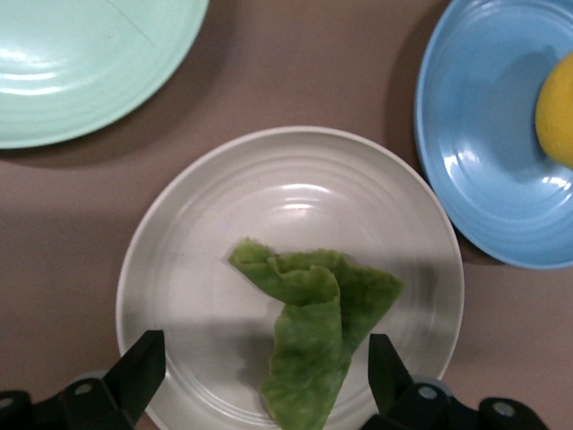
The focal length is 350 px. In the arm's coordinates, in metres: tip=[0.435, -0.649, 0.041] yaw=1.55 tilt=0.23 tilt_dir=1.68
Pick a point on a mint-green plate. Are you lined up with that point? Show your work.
Mint-green plate: pixel (82, 62)
Spot straight below the gripper: (255, 318)
Offset right in the image ≈ -0.085 m
Offset up in the image ≈ 0.143 m
Image right, in the arm's axes = (cos(yaw), sin(yaw)) = (cos(1.55), sin(1.55)) = (0.021, 1.000)
Image up, in the arm's axes = (-sin(yaw), cos(yaw)) = (-1.000, 0.021)
Move = offset right × image right + offset up × image up = -0.085 × (0.021, 1.000) + 0.143 × (-1.000, 0.021) = (-0.145, -0.082) m
Target = tip + move = (0.435, -0.649) + (-0.145, -0.082) = (0.290, -0.731) m
Length of the move = √((-0.145)² + (-0.082)²) = 0.167 m
Lined up (within 0.02 m)? 0.167 ≥ 0.02, so no
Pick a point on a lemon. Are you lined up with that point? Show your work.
Lemon: pixel (553, 109)
Spot straight below the gripper: (255, 318)
Offset right in the image ≈ 0.185 m
Offset up in the image ≈ 0.124 m
Image right, in the arm's axes = (cos(yaw), sin(yaw)) = (cos(1.55), sin(1.55)) = (0.021, 1.000)
Image up, in the arm's axes = (-sin(yaw), cos(yaw)) = (-1.000, 0.021)
Move = offset right × image right + offset up × image up = 0.185 × (0.021, 1.000) + 0.124 × (-1.000, 0.021) = (-0.120, 0.188) m
Target = tip + move = (0.435, -0.649) + (-0.120, 0.188) = (0.315, -0.461) m
Length of the move = √((-0.120)² + 0.188²) = 0.223 m
Lined up (within 0.02 m)? 0.223 ≥ 0.02, so no
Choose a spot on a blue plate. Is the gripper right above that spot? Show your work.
Blue plate: pixel (494, 49)
Spot straight below the gripper: (255, 318)
Offset right in the image ≈ 0.165 m
Offset up in the image ≈ 0.168 m
Image right, in the arm's axes = (cos(yaw), sin(yaw)) = (cos(1.55), sin(1.55)) = (0.021, 1.000)
Image up, in the arm's axes = (-sin(yaw), cos(yaw)) = (-1.000, 0.021)
Move = offset right × image right + offset up × image up = 0.165 × (0.021, 1.000) + 0.168 × (-1.000, 0.021) = (-0.165, 0.169) m
Target = tip + move = (0.435, -0.649) + (-0.165, 0.169) = (0.270, -0.480) m
Length of the move = √((-0.165)² + 0.169²) = 0.236 m
Lined up (within 0.02 m)? 0.236 ≥ 0.02, so no
